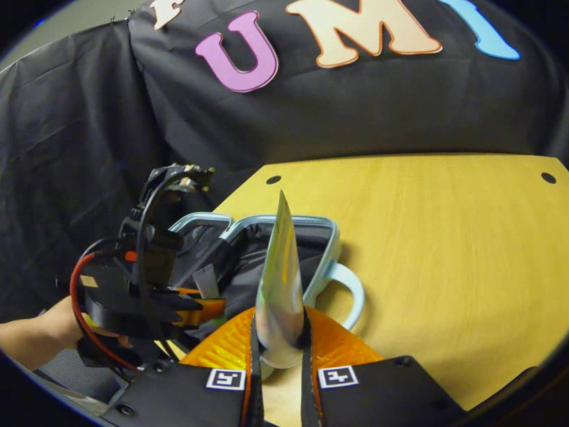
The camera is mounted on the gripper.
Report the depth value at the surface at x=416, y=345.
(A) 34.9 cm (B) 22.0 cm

B

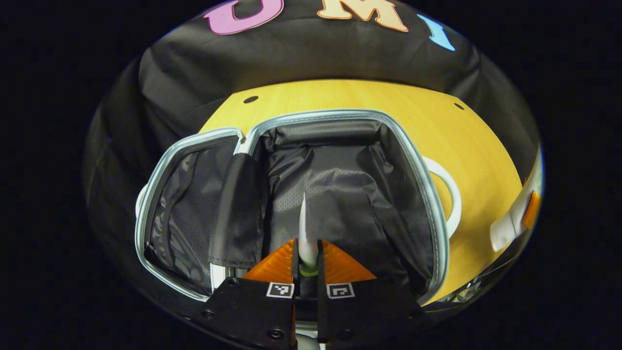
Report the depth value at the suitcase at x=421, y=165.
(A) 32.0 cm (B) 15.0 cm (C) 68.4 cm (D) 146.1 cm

B

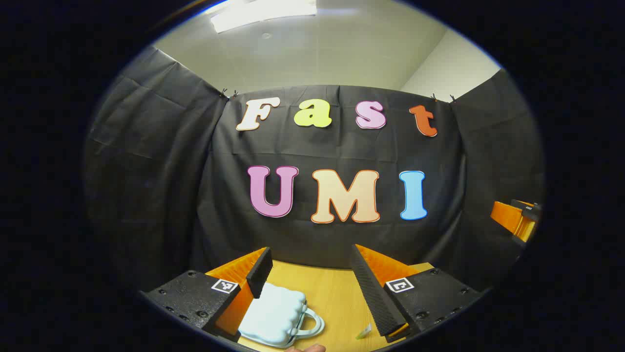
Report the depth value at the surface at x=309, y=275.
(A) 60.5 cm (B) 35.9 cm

A

